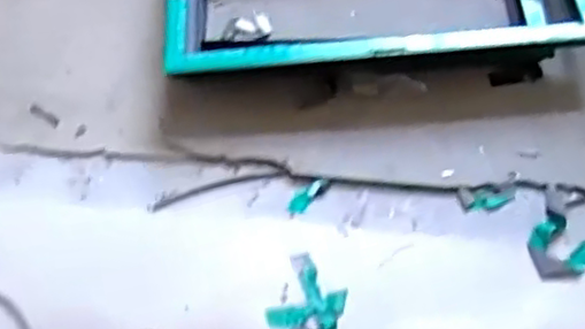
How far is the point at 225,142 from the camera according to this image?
167.8 cm

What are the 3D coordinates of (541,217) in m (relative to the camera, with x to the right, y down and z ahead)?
(0.539, 0.115, 1.559)

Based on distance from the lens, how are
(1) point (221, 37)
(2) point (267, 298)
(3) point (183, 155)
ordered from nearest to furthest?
1. (2) point (267, 298)
2. (3) point (183, 155)
3. (1) point (221, 37)

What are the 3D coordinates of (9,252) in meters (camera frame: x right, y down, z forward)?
(-0.590, 0.183, 1.597)

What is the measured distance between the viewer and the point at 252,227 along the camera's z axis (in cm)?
158.3

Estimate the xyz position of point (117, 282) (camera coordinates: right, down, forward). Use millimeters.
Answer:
(-355, 240, 1544)

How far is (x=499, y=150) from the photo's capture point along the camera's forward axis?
5.308 ft

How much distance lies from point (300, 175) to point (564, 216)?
1.914 ft

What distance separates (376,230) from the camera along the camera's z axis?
5.166ft

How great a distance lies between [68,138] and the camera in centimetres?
170.1

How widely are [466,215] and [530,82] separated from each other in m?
0.387

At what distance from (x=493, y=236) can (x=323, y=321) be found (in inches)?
16.20

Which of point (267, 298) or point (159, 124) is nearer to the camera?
point (267, 298)

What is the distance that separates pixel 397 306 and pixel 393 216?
20.4cm

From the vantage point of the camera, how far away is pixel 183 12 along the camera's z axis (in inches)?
67.33

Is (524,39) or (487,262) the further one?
(524,39)

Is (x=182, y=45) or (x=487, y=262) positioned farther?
(x=182, y=45)

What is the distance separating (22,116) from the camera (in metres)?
1.738

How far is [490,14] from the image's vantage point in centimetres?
185.4

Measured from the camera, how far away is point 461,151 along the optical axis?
1618mm

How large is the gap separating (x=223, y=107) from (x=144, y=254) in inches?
14.78

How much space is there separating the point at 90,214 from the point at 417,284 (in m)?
0.714

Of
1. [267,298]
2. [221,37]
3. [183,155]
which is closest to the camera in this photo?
[267,298]
